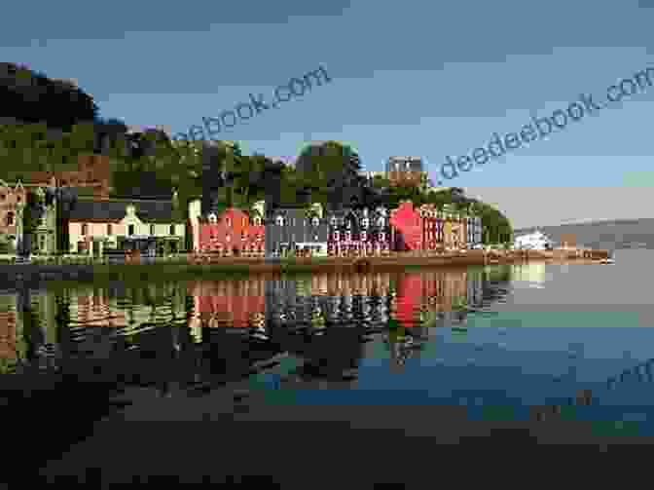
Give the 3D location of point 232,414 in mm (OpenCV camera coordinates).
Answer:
(-2878, 5136, 16188)

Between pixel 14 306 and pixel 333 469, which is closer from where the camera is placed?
pixel 333 469

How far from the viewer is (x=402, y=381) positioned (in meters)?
19.7

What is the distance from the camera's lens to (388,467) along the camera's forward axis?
12711 mm

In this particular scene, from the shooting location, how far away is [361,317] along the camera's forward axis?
37406 mm

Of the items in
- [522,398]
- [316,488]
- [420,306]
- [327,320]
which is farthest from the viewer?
[420,306]

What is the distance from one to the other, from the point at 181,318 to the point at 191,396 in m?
19.3

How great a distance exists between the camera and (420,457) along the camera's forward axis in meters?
13.3

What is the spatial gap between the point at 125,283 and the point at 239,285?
1411 centimetres

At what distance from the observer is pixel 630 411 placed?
16.4 m

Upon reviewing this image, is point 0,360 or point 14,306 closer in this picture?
point 0,360

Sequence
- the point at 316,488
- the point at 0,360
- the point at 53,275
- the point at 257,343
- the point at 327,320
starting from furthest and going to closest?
1. the point at 53,275
2. the point at 327,320
3. the point at 257,343
4. the point at 0,360
5. the point at 316,488

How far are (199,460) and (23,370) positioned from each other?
12.2 m

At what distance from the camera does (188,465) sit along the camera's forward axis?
41.9ft

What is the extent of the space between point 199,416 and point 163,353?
925 cm

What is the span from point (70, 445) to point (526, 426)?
12.4 m

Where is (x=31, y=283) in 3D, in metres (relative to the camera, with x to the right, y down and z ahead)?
(-35.49, 4.68, 64.12)

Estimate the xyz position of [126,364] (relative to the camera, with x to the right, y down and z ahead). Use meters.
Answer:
(-8.31, 4.95, 22.06)

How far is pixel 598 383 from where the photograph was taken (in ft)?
64.5

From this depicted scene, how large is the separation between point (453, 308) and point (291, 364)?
2243 cm

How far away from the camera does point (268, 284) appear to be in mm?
66375

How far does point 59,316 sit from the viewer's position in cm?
3741

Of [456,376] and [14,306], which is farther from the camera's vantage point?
[14,306]
